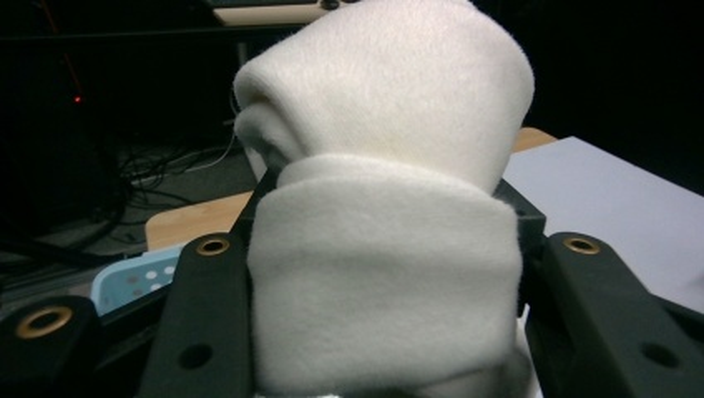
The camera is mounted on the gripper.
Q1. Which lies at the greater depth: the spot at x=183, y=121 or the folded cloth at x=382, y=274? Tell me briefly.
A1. The spot at x=183, y=121 is further away.

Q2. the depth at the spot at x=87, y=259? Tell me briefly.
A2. About 126.0 centimetres from the camera.

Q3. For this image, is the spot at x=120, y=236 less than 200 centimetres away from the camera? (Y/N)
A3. Y

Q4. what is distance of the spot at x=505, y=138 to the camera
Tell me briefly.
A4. 7.7 centimetres or so.

